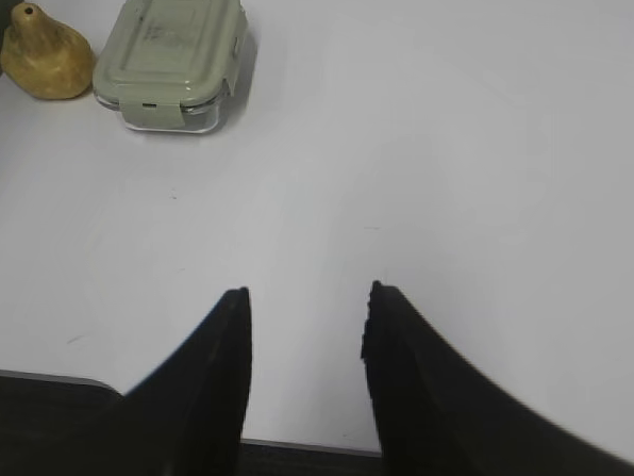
fingertips to the lid at pixel (169, 56) along approach axis (centimeters): 32.1
the lid at pixel (169, 56) up/down offset (gripper frame) (centimeters; use signs: + is down): -1.6
fingertip-to-lid at pixel (169, 56) lateral offset (centimeters; use signs: + is left): +10.2
